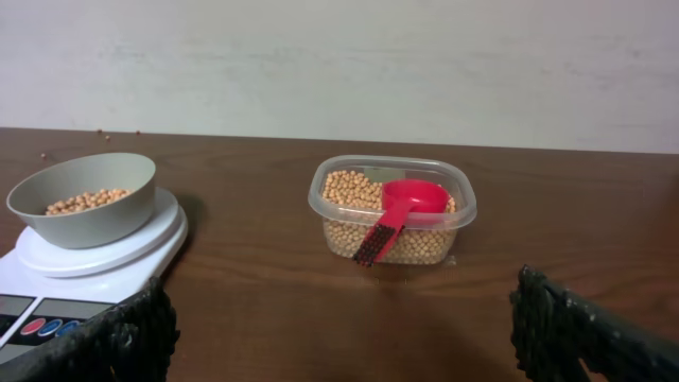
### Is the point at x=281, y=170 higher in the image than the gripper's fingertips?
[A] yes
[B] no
[A]

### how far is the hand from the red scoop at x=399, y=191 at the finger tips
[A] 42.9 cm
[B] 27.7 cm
[B]

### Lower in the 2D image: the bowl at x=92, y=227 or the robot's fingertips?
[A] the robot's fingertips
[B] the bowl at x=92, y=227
[A]

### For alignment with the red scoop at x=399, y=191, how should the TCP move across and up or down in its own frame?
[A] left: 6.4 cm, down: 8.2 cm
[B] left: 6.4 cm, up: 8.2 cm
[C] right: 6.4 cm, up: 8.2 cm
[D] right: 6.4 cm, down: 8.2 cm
[D]

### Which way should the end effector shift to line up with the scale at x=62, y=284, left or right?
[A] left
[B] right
[A]

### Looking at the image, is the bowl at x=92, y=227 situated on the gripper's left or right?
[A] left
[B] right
[A]

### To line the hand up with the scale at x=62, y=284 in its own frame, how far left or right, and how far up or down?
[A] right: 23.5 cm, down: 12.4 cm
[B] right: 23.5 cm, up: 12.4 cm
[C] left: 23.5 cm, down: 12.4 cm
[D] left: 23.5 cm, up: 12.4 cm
[C]

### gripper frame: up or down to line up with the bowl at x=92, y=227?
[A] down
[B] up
[A]

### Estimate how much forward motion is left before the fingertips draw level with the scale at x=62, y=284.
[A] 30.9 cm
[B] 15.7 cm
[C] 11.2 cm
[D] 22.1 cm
[B]

